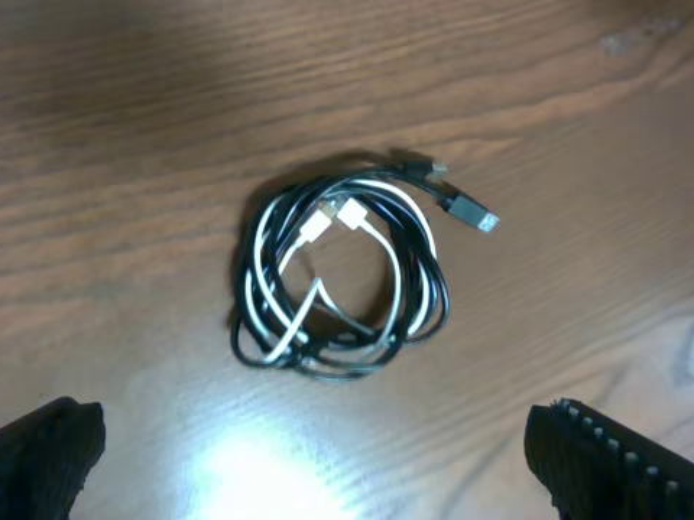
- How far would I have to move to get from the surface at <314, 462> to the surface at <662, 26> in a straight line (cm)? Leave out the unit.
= 41.9
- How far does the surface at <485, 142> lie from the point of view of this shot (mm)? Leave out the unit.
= 322
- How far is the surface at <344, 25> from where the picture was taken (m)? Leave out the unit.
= 0.290
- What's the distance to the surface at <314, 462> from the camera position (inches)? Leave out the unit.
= 10.7
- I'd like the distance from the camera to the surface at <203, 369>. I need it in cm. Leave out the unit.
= 25.3
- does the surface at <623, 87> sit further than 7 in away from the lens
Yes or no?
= Yes.
